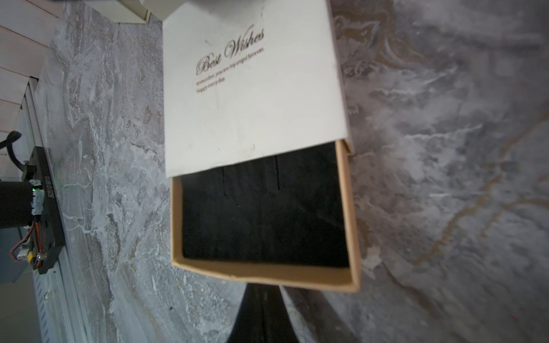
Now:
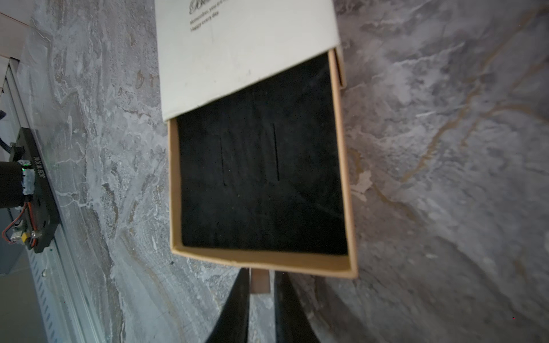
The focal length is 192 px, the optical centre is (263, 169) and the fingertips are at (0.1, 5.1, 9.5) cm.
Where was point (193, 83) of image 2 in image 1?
[197, 144]
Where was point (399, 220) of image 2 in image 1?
[412, 307]
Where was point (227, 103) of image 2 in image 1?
[231, 167]
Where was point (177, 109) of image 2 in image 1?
[180, 169]
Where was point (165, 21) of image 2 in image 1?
[172, 77]
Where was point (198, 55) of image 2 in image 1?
[203, 118]
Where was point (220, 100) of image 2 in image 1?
[223, 167]
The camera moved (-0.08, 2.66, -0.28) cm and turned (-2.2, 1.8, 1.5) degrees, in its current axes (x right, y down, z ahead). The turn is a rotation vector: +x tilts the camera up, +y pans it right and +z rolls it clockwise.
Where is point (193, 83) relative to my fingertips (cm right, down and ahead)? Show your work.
Match in image 1: (197, 144)
Lens distortion: small
Corrected for the turn = (197, 144) rotated by (2.2, -1.8, -1.5) degrees = (189, 138)
Shift in y = 138 − 83 = 55 px
Pixels from centre = 138 − 169 = -31 px
Depth = (focal length × move down − pixels from centre × move ahead) / shift = (192 × 2.66 − (-31) × (-0.28)) / 55 = (510.72 − 8.68) / 55 = 502.04 / 55 = 9.1 cm
Right of the camera ≈ -3.3 cm
Down from the camera ≈ -3.8 cm
Offset = (right, down, depth) − fingertips = (-3.3, -3.8, 9.1) − (0.1, 5.1, 9.5) = (-3.4, -8.9, -0.4) cm
Between the fingers? no
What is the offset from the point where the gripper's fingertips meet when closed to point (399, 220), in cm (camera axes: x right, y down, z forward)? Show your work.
Match in image 1: (412, 307)
Lens distortion: small
Corrected for the turn = (412, 307) rotated by (2.2, -1.8, -1.5) degrees = (402, 289)
Shift in y = 289 − 220 = 69 px
Pixels from centre = 289 − 169 = 120 px
Depth = (focal length × move down − pixels from centre × move ahead) / shift = (192 × 2.66 − 120 × (-0.28)) / 69 = (510.72 − (-33.6)) / 69 = 544.32 / 69 = 7.9 cm
Right of the camera = (x − centre x) × depth / focal length = (399 − 263) × 7.9 / 192 = 5.6 cm
Down from the camera = (y − centre y) × depth / focal length = (220 − 169) × 7.9 / 192 = 2.1 cm
Offset = (right, down, depth) − fingertips = (5.6, 2.1, 7.9) − (0.1, 5.1, 9.5) = (5.5, -3.0, -1.6) cm
Between the fingers? no
